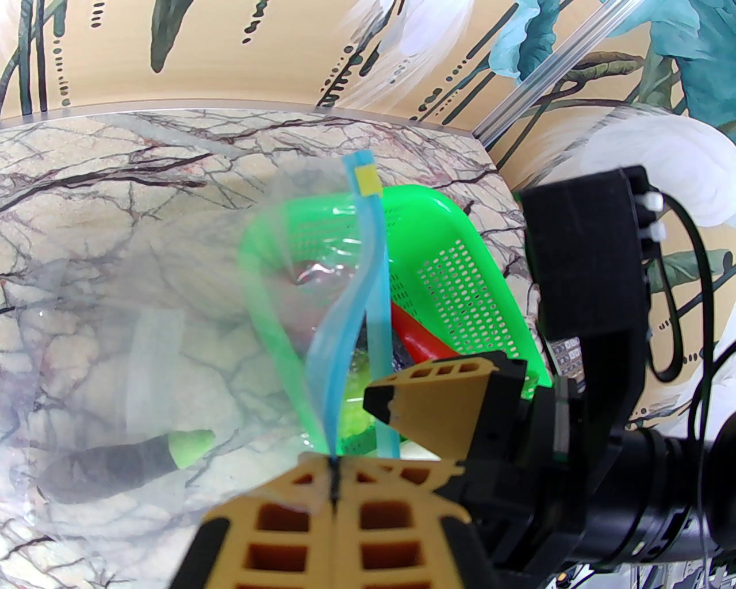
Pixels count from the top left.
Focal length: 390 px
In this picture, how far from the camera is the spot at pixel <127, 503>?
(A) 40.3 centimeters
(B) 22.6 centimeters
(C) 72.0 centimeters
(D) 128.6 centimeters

(B)

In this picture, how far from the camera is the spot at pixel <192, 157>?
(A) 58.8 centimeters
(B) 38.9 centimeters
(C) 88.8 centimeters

(B)

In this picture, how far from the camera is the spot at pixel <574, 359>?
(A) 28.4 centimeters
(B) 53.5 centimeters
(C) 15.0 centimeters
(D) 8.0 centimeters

(B)

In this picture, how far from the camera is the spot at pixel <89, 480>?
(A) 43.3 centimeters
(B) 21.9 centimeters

(B)

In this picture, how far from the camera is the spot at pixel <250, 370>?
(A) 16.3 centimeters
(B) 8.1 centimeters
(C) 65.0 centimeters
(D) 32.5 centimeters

(D)

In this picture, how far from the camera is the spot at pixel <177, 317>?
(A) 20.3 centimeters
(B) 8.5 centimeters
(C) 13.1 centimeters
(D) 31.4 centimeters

(D)

